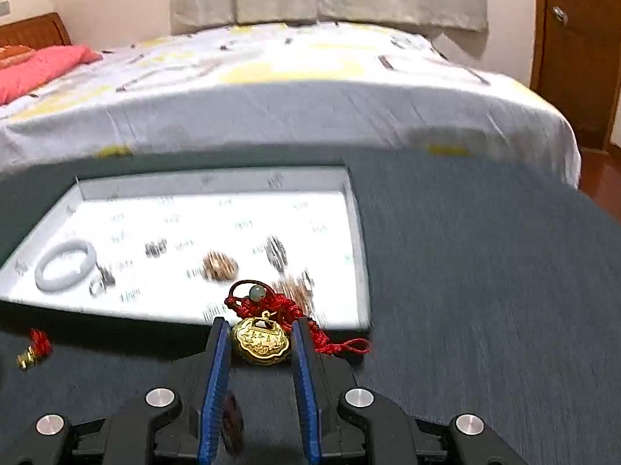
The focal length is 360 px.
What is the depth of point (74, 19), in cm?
175.9
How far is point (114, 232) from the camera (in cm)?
35.8
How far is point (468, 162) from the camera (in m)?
0.45
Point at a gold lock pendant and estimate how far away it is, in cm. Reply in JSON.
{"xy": [262, 344], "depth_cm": 12.3}
